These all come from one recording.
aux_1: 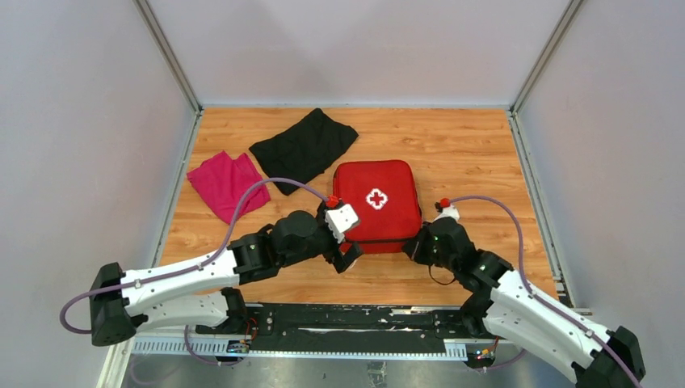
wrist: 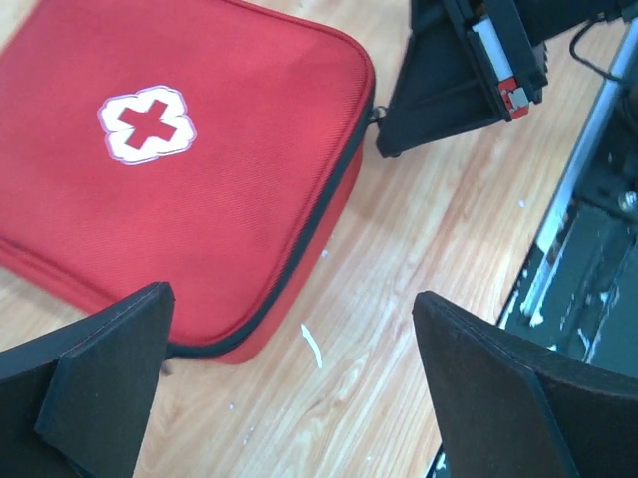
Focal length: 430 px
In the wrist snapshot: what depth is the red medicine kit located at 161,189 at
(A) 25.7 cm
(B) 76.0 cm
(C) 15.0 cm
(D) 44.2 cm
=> (A) 25.7 cm
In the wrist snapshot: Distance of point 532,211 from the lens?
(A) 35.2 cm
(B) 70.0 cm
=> (A) 35.2 cm
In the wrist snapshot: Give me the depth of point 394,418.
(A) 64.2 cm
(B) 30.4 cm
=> (B) 30.4 cm
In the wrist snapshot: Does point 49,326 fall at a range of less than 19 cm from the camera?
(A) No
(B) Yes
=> (A) No
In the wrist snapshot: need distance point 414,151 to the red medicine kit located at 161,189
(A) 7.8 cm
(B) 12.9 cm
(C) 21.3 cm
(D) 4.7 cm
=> (C) 21.3 cm
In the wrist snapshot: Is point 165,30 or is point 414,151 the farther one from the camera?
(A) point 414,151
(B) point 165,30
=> (A) point 414,151
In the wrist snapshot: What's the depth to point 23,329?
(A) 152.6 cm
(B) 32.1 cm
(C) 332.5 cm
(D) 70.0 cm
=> (B) 32.1 cm
